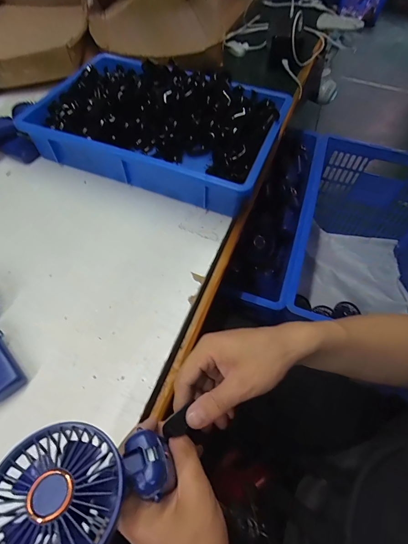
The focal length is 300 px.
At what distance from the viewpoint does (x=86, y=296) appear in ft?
1.394

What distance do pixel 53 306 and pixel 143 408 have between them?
0.628ft

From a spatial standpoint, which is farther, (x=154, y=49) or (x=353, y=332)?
(x=154, y=49)

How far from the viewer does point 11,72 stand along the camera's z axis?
0.664 metres

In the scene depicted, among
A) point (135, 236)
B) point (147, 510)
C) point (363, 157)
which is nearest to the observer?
point (147, 510)

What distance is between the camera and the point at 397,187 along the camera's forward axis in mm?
1085

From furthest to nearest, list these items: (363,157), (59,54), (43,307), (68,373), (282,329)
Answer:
(363,157)
(59,54)
(43,307)
(68,373)
(282,329)

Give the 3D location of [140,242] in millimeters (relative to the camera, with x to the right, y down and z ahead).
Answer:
(-103, -48, 479)

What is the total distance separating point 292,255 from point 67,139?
0.539 m

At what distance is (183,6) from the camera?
3.299 feet

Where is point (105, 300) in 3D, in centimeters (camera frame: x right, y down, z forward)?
(-14.1, 4.1, 42.2)

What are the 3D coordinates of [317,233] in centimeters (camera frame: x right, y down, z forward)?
(47.3, -16.0, 124.2)

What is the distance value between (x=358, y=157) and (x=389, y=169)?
126mm

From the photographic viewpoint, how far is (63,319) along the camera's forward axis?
40.3 centimetres

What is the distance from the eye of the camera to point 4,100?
2.315ft

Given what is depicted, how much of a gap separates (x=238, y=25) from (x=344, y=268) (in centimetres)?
90.3

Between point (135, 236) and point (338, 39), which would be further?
point (338, 39)

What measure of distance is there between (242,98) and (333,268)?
2.519 ft

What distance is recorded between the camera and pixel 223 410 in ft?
0.837

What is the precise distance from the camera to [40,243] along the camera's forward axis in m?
0.482

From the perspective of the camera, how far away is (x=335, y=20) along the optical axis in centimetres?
104.1

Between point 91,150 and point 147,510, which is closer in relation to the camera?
point 147,510

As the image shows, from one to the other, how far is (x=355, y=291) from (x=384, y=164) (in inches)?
17.63
